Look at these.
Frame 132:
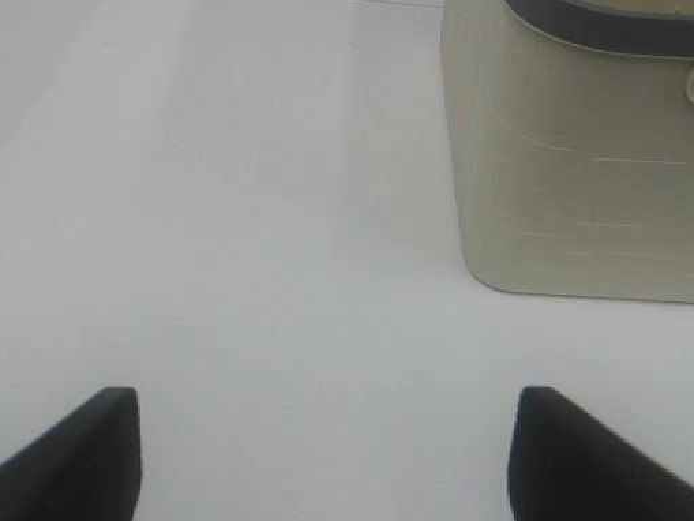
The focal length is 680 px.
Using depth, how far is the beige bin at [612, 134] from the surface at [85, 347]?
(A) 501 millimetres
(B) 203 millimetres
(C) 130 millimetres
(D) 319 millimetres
D
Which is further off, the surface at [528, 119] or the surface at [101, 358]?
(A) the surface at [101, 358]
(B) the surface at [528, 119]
A
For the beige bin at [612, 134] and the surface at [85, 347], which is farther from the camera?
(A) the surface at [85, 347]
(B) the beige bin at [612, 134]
A
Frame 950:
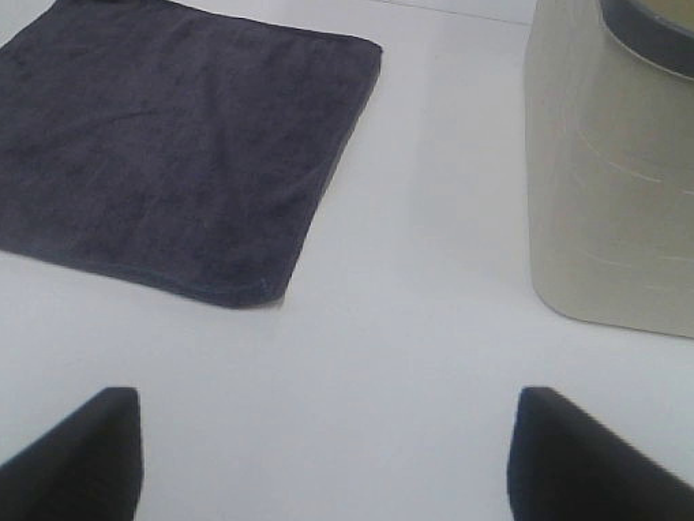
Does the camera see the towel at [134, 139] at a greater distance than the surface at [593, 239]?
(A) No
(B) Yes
B
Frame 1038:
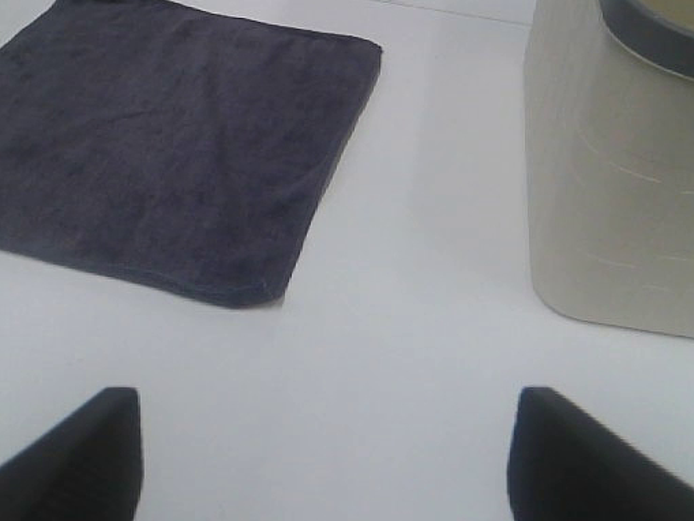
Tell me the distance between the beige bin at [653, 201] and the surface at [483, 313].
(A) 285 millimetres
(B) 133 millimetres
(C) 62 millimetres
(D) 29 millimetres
B
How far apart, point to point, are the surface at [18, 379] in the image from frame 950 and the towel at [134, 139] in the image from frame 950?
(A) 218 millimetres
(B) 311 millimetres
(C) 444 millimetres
A
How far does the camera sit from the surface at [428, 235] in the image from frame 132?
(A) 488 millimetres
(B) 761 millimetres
A
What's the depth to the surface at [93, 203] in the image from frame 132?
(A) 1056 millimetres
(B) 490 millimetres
B
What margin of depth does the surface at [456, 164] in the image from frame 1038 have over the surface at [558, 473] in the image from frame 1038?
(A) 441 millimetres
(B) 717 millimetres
A
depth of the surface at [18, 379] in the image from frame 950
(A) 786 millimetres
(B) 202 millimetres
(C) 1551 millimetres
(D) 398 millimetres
D
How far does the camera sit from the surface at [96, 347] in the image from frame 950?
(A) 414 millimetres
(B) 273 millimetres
A
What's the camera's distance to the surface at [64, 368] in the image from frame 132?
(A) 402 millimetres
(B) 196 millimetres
A
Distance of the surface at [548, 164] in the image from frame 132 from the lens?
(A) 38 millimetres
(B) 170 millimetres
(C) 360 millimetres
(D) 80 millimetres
C
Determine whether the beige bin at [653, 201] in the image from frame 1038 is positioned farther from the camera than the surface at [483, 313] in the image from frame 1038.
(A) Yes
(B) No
B
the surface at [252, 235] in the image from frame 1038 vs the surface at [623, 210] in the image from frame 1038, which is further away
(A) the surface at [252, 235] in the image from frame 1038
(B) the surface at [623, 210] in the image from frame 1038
A
